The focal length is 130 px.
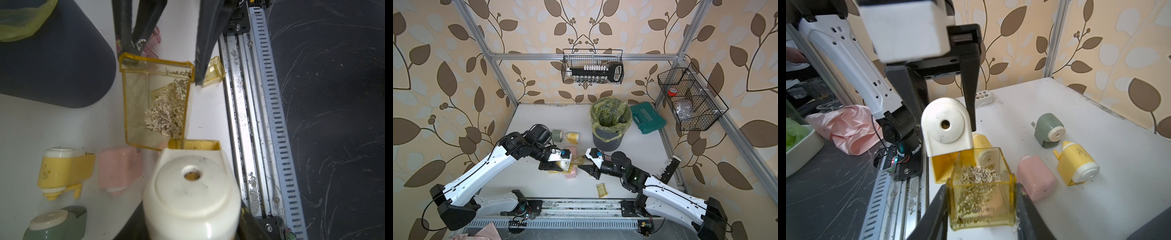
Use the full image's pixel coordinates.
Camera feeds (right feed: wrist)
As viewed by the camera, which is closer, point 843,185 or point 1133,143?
point 843,185

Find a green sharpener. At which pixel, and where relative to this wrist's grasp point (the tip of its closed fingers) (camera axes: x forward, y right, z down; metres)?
(1049, 130), offset (0.272, 0.183, -0.018)

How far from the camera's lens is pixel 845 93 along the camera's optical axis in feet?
1.845

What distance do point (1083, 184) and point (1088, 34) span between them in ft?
1.837

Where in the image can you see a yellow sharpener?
[1075,164]

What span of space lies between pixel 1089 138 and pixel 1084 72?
1.052 ft

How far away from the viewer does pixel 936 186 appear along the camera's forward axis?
34.4cm

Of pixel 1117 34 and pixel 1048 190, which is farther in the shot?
pixel 1117 34

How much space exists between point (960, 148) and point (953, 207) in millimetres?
57

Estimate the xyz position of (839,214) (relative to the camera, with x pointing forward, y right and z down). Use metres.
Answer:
(0.307, -0.324, 0.206)

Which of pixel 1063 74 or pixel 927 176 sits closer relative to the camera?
pixel 927 176

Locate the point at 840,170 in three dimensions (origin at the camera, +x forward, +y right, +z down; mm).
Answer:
(394, -413, 146)

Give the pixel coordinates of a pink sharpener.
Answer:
[1036,179]

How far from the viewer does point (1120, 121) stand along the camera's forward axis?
47.4 cm

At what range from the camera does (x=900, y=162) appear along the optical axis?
0.383 m

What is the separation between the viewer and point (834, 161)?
0.422 m

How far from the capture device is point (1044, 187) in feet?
0.847

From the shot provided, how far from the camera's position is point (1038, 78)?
2.702ft

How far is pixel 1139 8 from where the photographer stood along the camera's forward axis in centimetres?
40.6

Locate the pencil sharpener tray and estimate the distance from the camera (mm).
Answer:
(980, 207), 85 mm

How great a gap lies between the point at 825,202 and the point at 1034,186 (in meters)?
0.494

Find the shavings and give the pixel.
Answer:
(979, 180)
